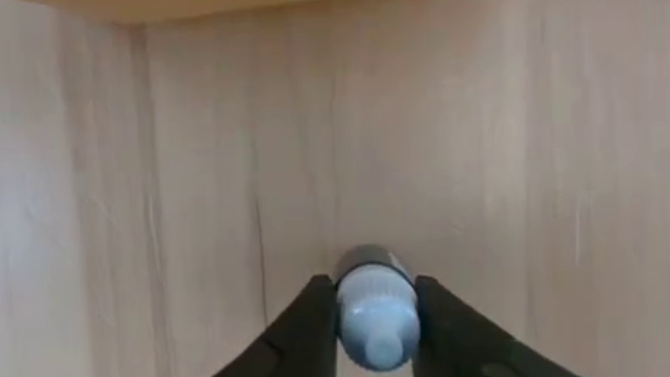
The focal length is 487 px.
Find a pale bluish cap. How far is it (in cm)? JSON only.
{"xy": [377, 316], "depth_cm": 8.2}
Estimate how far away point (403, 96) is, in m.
0.12
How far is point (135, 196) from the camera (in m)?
0.13
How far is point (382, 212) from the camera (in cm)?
12.1
